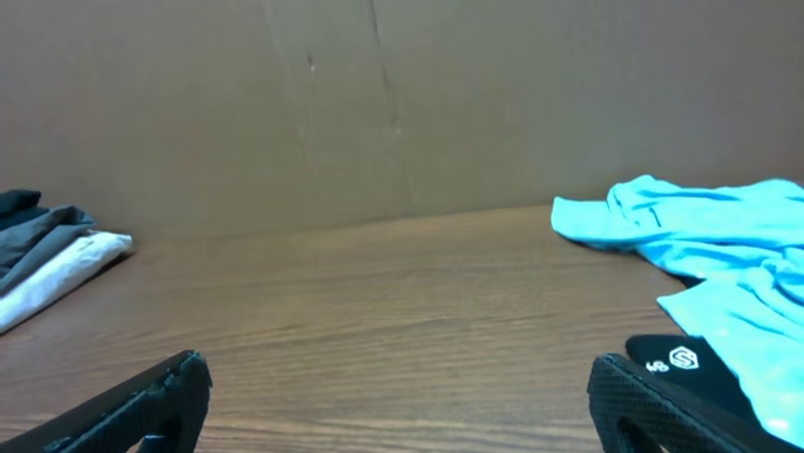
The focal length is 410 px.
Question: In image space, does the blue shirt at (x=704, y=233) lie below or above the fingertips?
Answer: In the image, the blue shirt at (x=704, y=233) is above the fingertips.

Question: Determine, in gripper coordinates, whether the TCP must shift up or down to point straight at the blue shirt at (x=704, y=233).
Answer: In the end effector's frame, pointing straight at the blue shirt at (x=704, y=233) requires the gripper to move down.

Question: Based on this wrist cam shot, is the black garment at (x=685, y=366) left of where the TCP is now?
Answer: No

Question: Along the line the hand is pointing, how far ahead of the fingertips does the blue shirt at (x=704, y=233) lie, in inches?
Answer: To be level with the blue shirt at (x=704, y=233), the gripper must still advance 11.4 inches.

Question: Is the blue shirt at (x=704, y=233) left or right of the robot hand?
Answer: Relative to the gripper, the blue shirt at (x=704, y=233) is on the right.

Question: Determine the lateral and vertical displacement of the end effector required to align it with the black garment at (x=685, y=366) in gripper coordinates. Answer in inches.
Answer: The in-plane displacement from the gripper axis to the black garment at (x=685, y=366) amounts to 8.1 inches to the right and 5.6 inches down.

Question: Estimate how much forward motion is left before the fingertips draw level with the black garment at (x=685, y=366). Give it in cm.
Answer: Along the gripper's pointing direction, the black garment at (x=685, y=366) lies ahead of the fingertips by 15.1 centimeters.

